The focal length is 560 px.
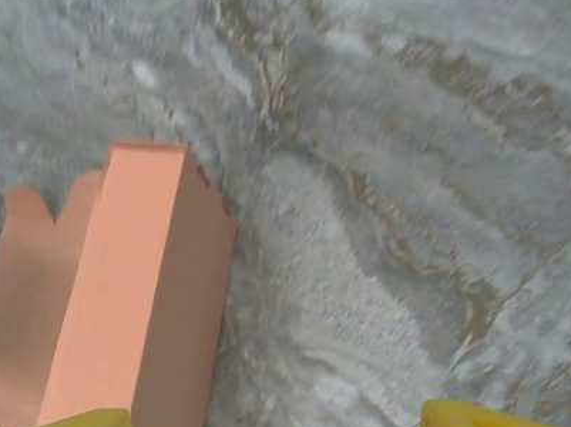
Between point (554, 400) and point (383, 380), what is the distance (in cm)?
8.2

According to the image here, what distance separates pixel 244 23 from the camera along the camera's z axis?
0.415 meters

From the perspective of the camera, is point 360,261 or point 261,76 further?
point 261,76

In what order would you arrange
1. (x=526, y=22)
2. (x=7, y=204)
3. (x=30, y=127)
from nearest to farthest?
1. (x=526, y=22)
2. (x=7, y=204)
3. (x=30, y=127)

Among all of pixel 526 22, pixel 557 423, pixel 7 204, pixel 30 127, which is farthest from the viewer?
pixel 30 127

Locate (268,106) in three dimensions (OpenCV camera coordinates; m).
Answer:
(-0.012, -0.073, 0.381)

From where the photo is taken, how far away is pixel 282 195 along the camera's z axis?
1.157 ft

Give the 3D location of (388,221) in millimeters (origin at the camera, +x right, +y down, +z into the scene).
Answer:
(60, 5, 327)

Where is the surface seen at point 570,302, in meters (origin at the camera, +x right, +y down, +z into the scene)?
(0.145, 0.045, 0.284)

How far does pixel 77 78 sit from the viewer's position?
44.3 cm

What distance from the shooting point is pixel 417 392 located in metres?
0.288

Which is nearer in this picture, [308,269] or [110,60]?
[308,269]

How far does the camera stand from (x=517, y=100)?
333mm

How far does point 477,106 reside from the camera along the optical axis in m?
0.339

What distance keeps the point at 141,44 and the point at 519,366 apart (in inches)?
13.75

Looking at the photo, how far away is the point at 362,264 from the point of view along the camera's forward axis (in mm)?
322

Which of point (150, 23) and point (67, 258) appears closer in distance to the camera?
point (67, 258)

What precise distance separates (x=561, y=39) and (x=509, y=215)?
0.119 m

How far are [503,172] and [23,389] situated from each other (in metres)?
0.325

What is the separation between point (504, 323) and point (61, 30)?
41.4 centimetres

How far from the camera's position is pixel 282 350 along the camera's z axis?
0.316 metres

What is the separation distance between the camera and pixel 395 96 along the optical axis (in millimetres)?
357

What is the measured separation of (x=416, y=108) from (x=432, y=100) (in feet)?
0.036
